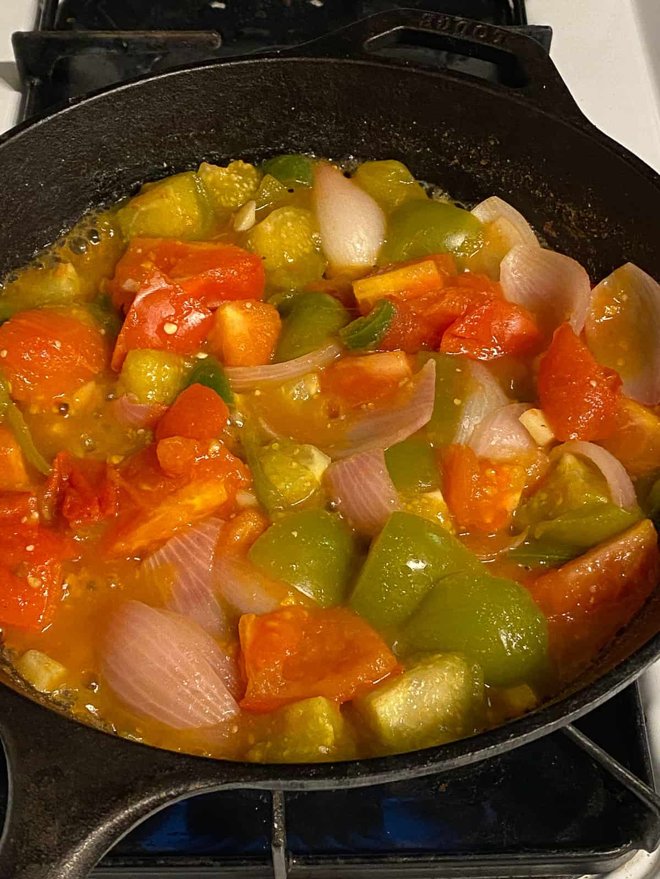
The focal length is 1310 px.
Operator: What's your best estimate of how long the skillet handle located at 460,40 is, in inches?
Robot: 4.9 in
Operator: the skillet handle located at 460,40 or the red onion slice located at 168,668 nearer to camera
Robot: the red onion slice
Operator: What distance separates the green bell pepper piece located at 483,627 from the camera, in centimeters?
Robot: 46.9 cm
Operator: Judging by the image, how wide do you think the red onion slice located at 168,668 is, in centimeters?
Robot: 3.8 cm
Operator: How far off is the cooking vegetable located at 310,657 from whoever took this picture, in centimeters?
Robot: 47.1 cm
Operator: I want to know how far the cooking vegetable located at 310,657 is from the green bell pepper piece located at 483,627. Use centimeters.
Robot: 6.3 cm
